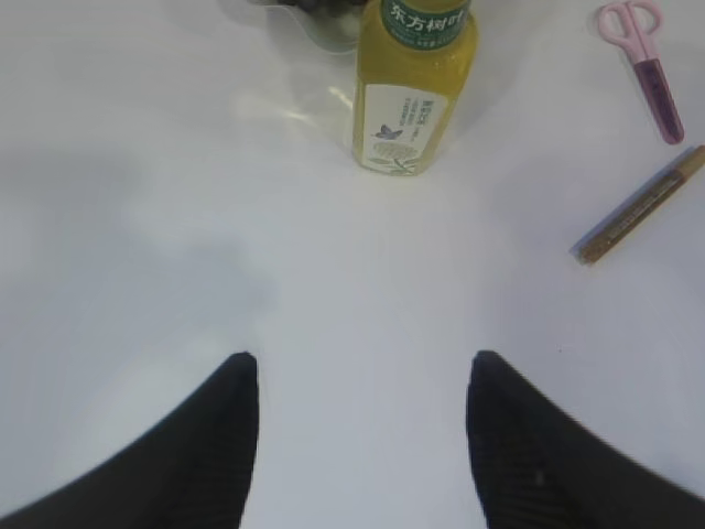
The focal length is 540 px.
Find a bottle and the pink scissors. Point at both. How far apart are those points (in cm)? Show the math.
Bottle: at (416, 46), depth ~ 25.0 cm
Pink scissors: at (637, 43), depth ~ 42.7 cm
Difference across the image ~ 20.4 cm
Depth difference = 42.7 - 25.0 = 17.7 cm
Total distance = sqrt(difference across the image**2 + depth difference**2) = sqrt(20.4**2 + 17.7**2) = 27.0 cm
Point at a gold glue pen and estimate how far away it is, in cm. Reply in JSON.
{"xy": [659, 192], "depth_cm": 39.1}
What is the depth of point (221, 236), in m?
0.39
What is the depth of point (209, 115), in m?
0.41
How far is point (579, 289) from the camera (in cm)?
38.5
